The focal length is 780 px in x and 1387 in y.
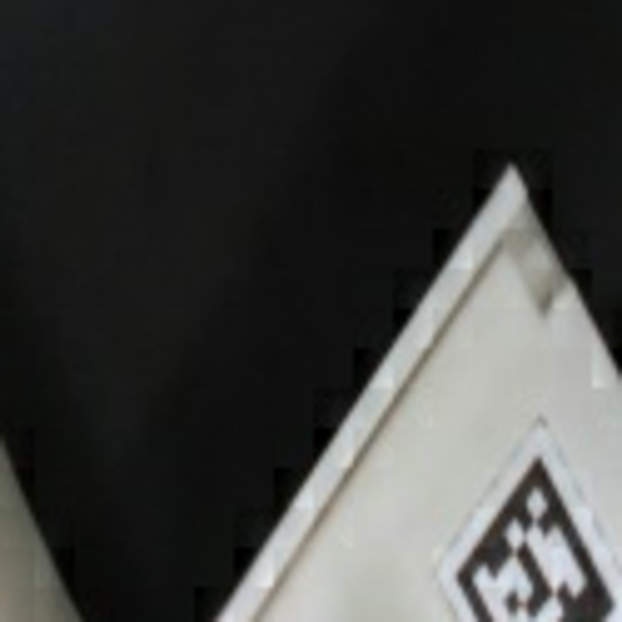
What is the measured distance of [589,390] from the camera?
133mm

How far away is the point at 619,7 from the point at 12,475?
178 millimetres

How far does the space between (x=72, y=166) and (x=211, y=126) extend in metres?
0.041

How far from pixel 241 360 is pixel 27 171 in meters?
0.069

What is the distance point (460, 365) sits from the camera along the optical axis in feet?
0.459

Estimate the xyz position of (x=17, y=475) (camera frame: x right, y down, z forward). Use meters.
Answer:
(-0.084, 0.027, 0.232)

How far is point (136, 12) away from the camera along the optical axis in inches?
8.55

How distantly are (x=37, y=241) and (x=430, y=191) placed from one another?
0.365 feet

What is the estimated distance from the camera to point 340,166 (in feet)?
0.669

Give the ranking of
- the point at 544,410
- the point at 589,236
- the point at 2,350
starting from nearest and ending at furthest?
the point at 544,410
the point at 589,236
the point at 2,350

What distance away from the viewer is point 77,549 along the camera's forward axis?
0.228m

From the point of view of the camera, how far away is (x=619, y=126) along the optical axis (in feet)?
0.609

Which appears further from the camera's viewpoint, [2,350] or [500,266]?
[2,350]

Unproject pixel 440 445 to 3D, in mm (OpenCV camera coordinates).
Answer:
(24, 14, 142)

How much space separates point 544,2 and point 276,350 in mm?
85

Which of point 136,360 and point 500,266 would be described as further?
point 136,360

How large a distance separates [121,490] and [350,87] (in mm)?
90

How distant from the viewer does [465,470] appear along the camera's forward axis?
0.461 ft

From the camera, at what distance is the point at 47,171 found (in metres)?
0.226

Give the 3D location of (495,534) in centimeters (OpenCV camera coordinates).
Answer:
(3.3, 2.3, 13.9)

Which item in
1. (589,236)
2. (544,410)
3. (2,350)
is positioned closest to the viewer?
(544,410)

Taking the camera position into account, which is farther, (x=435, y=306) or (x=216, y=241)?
(x=216, y=241)

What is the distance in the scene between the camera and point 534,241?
13.8 centimetres
